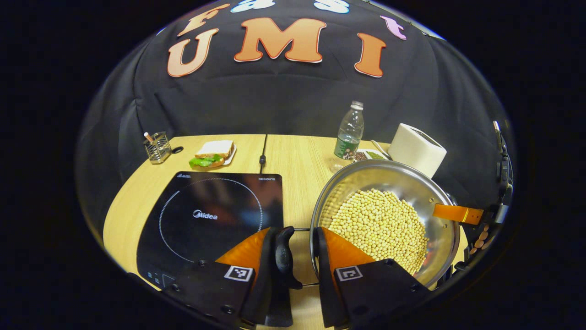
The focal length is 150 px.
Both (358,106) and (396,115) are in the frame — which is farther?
(396,115)

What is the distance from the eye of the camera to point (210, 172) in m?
0.31

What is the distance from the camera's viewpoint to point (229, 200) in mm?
246

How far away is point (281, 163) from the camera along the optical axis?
43.8cm

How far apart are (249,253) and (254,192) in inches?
7.26

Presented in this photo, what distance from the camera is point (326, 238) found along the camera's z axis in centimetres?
11.1

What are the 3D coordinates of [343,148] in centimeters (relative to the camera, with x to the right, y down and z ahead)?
(12.8, -5.3, 35.5)

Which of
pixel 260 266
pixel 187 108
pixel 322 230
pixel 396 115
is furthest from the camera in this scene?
pixel 396 115

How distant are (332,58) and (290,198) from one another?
0.64m

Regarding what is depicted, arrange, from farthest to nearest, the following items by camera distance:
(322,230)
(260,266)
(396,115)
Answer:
(396,115) → (322,230) → (260,266)

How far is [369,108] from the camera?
24.09 inches

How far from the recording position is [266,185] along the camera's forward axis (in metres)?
0.29

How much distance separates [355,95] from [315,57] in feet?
0.90

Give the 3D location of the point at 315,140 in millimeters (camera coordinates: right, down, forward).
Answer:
(95, -125, 593)

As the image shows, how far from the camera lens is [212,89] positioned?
0.51 metres

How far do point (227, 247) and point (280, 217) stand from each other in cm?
10.3

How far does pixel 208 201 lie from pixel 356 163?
0.27 metres

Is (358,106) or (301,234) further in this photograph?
(358,106)

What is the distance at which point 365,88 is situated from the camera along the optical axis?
1.767 feet

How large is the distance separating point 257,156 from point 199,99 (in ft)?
1.56

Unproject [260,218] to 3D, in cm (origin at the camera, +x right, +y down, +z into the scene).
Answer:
(-5.3, 9.6, 22.2)

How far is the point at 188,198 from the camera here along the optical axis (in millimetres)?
234

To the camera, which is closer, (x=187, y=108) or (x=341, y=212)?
(x=341, y=212)
